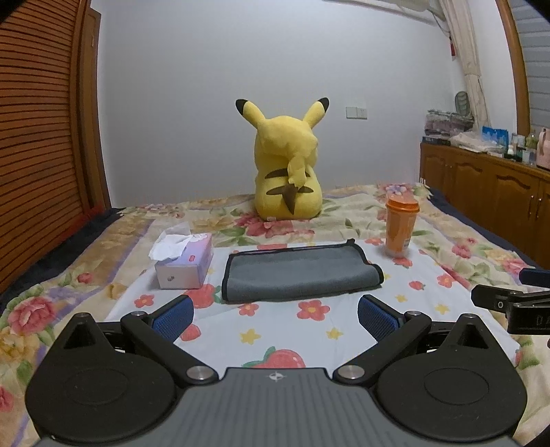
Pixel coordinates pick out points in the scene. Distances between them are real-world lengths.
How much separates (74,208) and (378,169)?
6.410ft

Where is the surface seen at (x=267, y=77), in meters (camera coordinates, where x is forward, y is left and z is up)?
(1.522, 0.070, 1.112)

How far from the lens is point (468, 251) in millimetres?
588

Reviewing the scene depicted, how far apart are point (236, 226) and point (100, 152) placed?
60.13 inches

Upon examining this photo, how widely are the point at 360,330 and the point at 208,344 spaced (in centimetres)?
22.5

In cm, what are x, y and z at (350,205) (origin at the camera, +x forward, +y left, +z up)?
(96.0, -28.2, 12.7)

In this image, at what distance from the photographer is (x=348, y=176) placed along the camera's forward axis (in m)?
1.86

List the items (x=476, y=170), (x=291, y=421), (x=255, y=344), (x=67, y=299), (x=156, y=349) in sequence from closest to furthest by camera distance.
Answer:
(x=291, y=421), (x=156, y=349), (x=255, y=344), (x=67, y=299), (x=476, y=170)

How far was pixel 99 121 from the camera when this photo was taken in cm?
147.1

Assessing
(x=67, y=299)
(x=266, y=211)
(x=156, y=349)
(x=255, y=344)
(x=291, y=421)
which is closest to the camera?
(x=291, y=421)

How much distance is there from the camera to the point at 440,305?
0.38 m

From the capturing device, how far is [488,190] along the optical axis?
3.646 feet

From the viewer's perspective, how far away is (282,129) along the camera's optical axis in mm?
744

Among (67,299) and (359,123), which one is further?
(359,123)

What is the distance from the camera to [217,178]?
177.3cm

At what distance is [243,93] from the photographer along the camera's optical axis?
5.094 feet

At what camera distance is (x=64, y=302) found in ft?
1.25

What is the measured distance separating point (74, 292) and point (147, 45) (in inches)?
72.39

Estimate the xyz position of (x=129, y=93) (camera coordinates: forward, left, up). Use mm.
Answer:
(1431, 1100, 1074)

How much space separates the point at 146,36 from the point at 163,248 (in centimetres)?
186.2

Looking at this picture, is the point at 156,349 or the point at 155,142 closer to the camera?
the point at 156,349

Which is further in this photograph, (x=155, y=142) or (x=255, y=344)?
(x=155, y=142)

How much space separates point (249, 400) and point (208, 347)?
1.048ft
